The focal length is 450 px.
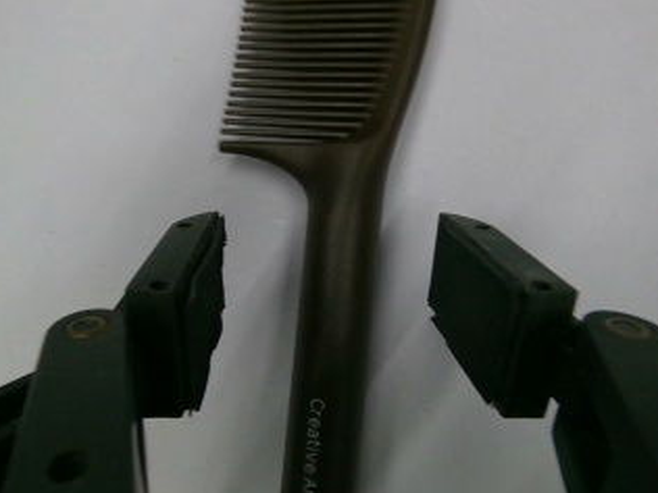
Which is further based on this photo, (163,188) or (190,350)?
(163,188)

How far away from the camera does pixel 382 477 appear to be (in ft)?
0.391

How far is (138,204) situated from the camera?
12.4 centimetres

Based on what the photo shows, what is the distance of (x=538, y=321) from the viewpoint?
7.3cm

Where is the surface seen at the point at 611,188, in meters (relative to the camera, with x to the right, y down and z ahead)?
(0.071, -0.015, 0.118)

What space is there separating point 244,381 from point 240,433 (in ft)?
0.047

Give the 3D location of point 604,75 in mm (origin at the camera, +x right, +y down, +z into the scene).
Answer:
(70, -43, 119)

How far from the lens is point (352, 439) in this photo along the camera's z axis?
0.111 meters

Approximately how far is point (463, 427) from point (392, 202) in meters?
0.061

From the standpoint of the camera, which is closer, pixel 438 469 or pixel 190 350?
pixel 190 350

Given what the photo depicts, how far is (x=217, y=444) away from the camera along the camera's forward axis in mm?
122

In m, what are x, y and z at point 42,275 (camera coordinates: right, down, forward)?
(-0.084, 0.009, 0.125)

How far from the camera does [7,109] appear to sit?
127 millimetres

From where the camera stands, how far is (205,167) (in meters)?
0.124

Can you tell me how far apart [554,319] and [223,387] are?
3.36 inches

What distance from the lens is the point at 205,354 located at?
0.084 meters

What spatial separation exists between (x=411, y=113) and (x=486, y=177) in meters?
0.026

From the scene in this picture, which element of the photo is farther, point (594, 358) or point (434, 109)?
point (434, 109)

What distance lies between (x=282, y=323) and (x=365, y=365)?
2.5 centimetres

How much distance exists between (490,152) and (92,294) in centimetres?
11.6

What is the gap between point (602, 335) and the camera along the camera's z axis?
2.68 inches
